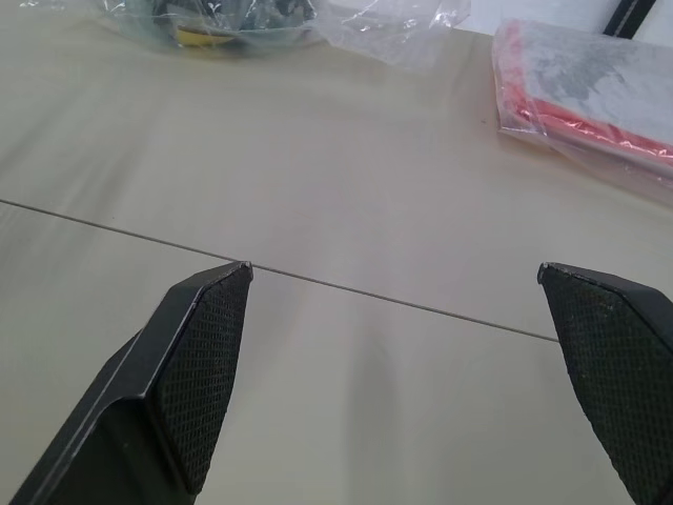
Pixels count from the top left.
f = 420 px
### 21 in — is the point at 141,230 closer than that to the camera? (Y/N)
Y

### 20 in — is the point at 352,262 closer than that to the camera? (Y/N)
Y

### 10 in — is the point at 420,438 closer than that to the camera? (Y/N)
Y

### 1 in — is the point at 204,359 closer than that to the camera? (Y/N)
N

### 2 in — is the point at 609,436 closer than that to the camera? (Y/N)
N

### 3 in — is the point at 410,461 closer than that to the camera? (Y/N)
N

